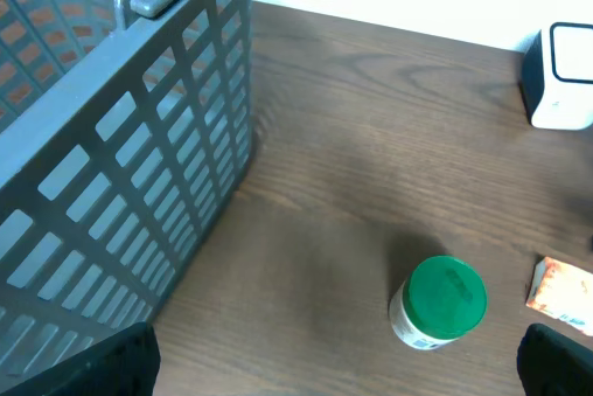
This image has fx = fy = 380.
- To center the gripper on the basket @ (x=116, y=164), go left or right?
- Horizontally, the basket @ (x=116, y=164) is offset from the gripper to the left.
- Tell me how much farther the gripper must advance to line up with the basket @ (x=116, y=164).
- Along where the gripper points, the separation between its tips and the basket @ (x=116, y=164) is 11.4 centimetres.
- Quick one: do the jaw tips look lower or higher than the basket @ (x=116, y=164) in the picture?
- In the picture, the jaw tips appear lower than the basket @ (x=116, y=164).
